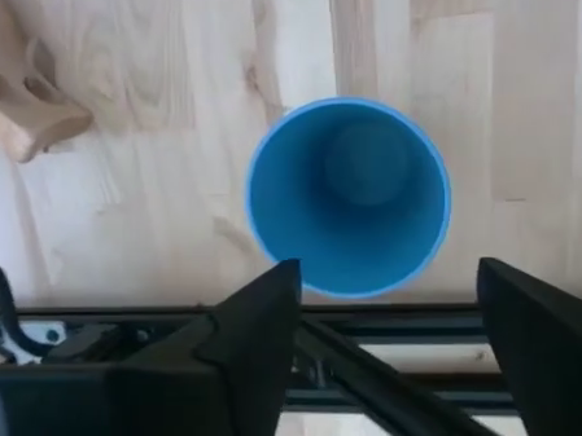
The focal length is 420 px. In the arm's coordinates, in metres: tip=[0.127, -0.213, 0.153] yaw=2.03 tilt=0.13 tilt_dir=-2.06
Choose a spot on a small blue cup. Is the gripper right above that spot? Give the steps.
Small blue cup: pixel (348, 196)
Where the gripper would land: (389, 177)
Offset right in the picture ~ -0.026 m
Offset up in the picture ~ -0.013 m
Picture right, in the arm's axes = (cos(yaw), sin(yaw)) = (cos(2.03), sin(2.03)) = (-0.443, 0.896)
Picture up, in the arm's axes = (-sin(yaw), cos(yaw)) = (-0.896, -0.443)
Move = offset right * picture right + offset up * picture up = -0.026 * (-0.443, 0.896) + (-0.013) * (-0.896, -0.443) = (0.023, -0.018) m
Goal = tip + move = (0.127, -0.213) + (0.023, -0.018) = (0.150, -0.231) m
Length of the move = sqrt(0.023**2 + (-0.018)**2) = 0.029 m
Lined up (within 0.02 m)? 0.029 >= 0.02, so no
